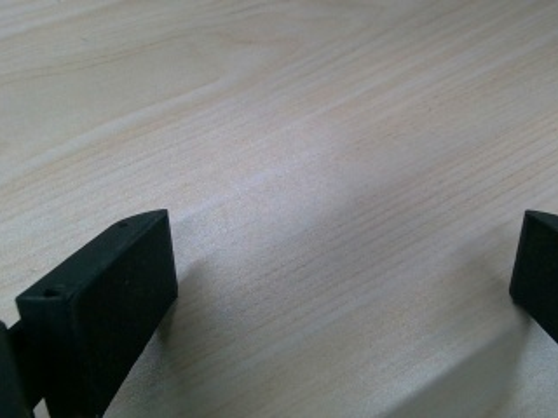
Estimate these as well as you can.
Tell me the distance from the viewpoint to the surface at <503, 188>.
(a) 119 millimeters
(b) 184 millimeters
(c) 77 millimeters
a
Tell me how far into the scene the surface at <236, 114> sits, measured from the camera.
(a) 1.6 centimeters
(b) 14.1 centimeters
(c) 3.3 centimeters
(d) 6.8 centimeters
b
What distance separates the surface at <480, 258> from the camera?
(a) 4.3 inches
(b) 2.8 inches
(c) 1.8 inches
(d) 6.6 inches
a
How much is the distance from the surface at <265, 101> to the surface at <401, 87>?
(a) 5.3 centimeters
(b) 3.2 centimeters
a
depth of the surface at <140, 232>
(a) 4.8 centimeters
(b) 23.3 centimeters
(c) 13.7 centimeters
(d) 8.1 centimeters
d
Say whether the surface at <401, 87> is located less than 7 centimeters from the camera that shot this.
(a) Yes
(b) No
b
